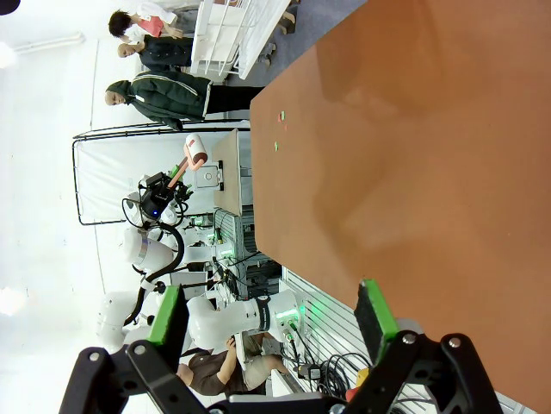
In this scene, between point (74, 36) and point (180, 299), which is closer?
point (180, 299)

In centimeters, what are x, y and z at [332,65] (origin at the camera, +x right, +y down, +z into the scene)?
(13.0, -33.9, 65.3)

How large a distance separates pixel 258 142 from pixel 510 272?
1.113 metres

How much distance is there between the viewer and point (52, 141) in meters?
2.739

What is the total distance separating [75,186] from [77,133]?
586 millimetres

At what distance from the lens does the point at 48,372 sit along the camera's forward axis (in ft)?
8.776

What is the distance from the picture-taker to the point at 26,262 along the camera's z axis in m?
2.677

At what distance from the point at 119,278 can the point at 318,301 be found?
2.836 meters

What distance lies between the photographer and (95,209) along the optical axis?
2.978 m

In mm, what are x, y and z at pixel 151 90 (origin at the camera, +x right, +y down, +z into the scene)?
(-947, -937, 2126)

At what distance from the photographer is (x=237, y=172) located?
2.244 meters

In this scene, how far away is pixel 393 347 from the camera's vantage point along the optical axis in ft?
0.292

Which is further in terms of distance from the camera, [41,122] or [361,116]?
[41,122]

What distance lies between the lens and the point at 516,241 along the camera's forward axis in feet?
0.926

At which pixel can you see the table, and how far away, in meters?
(430, 155), 0.412 meters

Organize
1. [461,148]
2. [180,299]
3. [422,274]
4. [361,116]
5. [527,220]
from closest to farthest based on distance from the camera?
[180,299]
[527,220]
[461,148]
[422,274]
[361,116]

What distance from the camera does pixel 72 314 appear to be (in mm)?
2884

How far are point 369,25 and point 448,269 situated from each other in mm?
456
